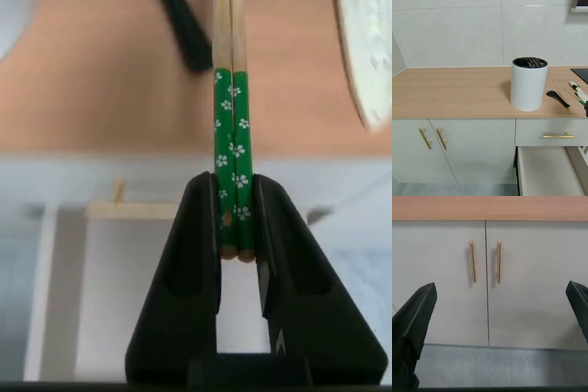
Q1. Depth to the point at [0, 90], please.
A1. 253 millimeters

Q2. Is the chopsticks at pixel [231, 130] less than 75 millimeters away from where the picture was taken? (Y/N)
A2. N

Q3. What's the range from the camera to the point at [160, 108]?
A3. 254 millimeters

Q4. Of the point at [7, 258] and the point at [19, 77], which has the smaller depth?
A4. The point at [19, 77]

Q5. Could you estimate how far the point at [196, 133] is from the camera?
A5. 251 millimeters

Q6. How far is the point at [30, 119] from me, looking through this camera?
A6. 250 millimeters

Q7. What's the straight distance from the point at [196, 133] over to the chopsticks at pixel [231, 130]?
A7. 116 millimeters

